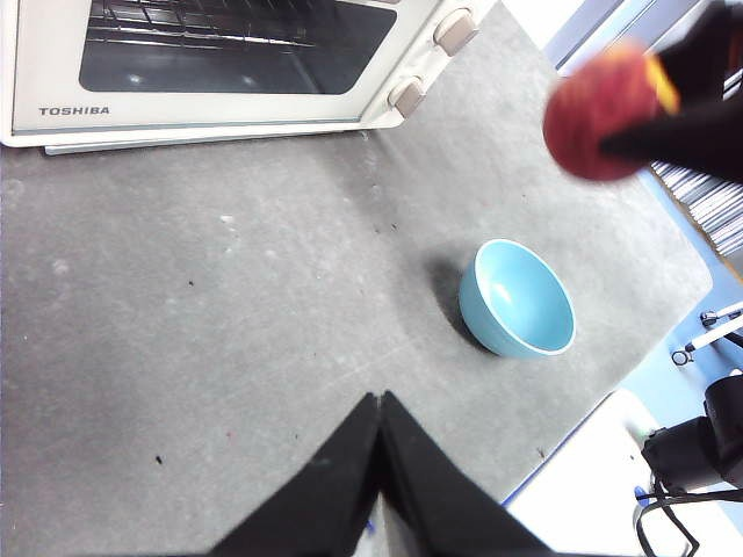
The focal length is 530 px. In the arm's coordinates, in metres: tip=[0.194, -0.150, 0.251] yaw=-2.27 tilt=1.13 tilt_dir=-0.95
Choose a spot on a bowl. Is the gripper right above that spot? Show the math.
Bowl: at (517, 299)
Where the gripper would land: below the picture
Gap right in the picture: about 0.270 m
Gap up in the picture: about 0.280 m
Picture right, in the arm's axes = (cos(yaw), sin(yaw)) = (cos(-2.27), sin(-2.27)) = (-0.644, -0.765)
Picture up, in the arm's axes = (-sin(yaw), cos(yaw)) = (0.765, -0.644)
Move = gap right * picture right + gap up * picture up = 0.270 * (-0.644, -0.765) + 0.280 * (0.765, -0.644) = (0.040, -0.387) m
New position = tip + move = (0.194, -0.150) + (0.040, -0.387) = (0.234, -0.537) m
Distance to move = sqrt(0.040^2 + (-0.387)^2) = 0.389 m
Lined up (within 0.02 m)? 0.389 >= 0.02, so no
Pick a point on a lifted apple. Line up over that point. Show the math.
Lifted apple: at (604, 114)
Where the gripper would land: below the picture
Gap right in the picture: about 0.114 m
Gap up in the picture: about 0.175 m
Picture right, in the arm's axes = (cos(yaw), sin(yaw)) = (cos(-2.27), sin(-2.27)) = (-0.644, -0.765)
Picture up, in the arm's axes = (-sin(yaw), cos(yaw)) = (0.765, -0.644)
Move = gap right * picture right + gap up * picture up = 0.114 * (-0.644, -0.765) + 0.175 * (0.765, -0.644) = (0.060, -0.200) m
New position = tip + move = (0.194, -0.150) + (0.060, -0.200) = (0.254, -0.350) m
Distance to move = sqrt(0.060^2 + (-0.200)^2) = 0.209 m
Lined up before moving (within 0.02 m)? 0.209 >= 0.02, so no
